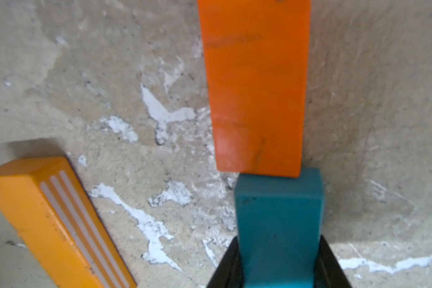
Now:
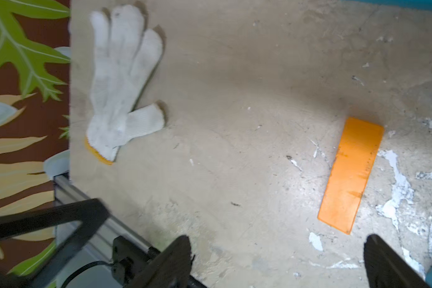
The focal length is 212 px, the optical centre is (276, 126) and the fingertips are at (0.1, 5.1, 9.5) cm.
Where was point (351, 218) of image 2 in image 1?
out of view
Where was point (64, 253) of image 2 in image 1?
out of view
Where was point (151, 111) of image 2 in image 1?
out of view
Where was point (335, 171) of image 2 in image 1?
[39, 254]
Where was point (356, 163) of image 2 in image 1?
[47, 235]
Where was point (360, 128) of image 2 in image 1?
[4, 190]
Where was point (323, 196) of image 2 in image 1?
[57, 285]
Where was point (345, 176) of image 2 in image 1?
[53, 255]
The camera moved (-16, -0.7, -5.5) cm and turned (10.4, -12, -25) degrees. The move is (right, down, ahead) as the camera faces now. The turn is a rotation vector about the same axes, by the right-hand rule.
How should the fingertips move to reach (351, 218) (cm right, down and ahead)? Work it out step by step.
Same point in image 1: out of view, so can't triangulate
Depth by eye ~ 17.2 cm
Right of the camera ~ 6.1 cm
Down from the camera ~ 7.0 cm
Offset = (right, down, depth) - fingertips = (6.1, 7.0, 17.2) - (0.1, 5.1, 9.5) = (6.0, 1.9, 7.7) cm
Between the fingers? no
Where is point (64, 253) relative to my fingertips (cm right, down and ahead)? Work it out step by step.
Same point in image 1: out of view, so can't triangulate
Depth by eye ~ 13.2 cm
Right of the camera ~ -13.3 cm
Down from the camera ~ 7.4 cm
Offset = (right, down, depth) - fingertips = (-13.3, 7.4, 13.2) - (0.1, 5.1, 9.5) = (-13.4, 2.3, 3.7) cm
Between the fingers? no
